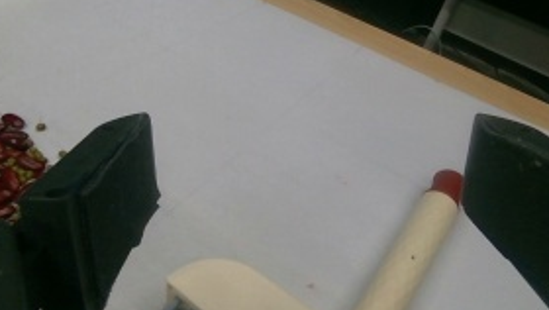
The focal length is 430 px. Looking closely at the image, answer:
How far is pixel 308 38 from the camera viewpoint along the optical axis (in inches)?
16.24

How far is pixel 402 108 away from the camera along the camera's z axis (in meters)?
0.35

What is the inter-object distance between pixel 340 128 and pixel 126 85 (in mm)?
160

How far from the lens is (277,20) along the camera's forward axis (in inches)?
16.85

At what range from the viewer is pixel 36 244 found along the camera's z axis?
6.5 cm

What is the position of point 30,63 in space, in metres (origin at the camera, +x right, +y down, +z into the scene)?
(-0.178, -0.066, 0.305)

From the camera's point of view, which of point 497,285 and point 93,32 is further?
point 93,32

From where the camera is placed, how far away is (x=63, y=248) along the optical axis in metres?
0.07

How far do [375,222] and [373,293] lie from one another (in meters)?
0.05

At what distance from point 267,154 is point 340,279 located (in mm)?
95

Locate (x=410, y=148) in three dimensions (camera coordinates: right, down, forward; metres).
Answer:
(0.102, -0.005, 0.318)

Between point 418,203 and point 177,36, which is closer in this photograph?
point 418,203

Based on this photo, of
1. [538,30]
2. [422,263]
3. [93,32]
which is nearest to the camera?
[422,263]

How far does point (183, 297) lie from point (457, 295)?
14.7 centimetres

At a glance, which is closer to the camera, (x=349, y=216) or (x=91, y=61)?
(x=349, y=216)

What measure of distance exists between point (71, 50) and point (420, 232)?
28.3 centimetres

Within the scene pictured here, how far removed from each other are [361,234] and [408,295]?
4.4 centimetres

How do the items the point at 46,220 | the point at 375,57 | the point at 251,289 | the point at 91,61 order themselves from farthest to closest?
the point at 375,57 > the point at 91,61 > the point at 251,289 > the point at 46,220

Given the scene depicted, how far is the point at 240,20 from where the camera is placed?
1.355 ft

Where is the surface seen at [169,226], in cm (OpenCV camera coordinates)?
(-5.6, 3.8, 23.0)

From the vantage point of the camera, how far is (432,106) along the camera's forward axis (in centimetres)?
36.5

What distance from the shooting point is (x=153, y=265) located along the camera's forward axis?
0.21m

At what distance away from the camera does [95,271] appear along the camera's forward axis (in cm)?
7.0
